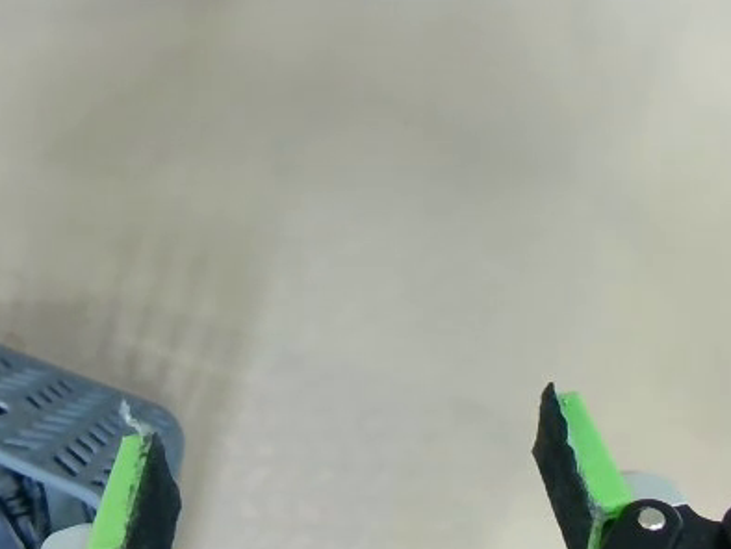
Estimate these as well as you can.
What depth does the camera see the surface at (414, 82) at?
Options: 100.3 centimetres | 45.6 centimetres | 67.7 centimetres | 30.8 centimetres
30.8 centimetres

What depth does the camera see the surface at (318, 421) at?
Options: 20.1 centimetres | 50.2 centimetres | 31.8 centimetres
31.8 centimetres

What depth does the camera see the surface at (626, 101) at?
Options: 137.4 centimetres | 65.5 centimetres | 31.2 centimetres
31.2 centimetres

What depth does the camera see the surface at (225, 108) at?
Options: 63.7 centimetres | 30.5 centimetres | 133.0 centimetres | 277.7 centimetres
30.5 centimetres

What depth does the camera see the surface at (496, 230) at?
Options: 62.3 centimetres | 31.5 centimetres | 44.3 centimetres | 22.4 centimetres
31.5 centimetres

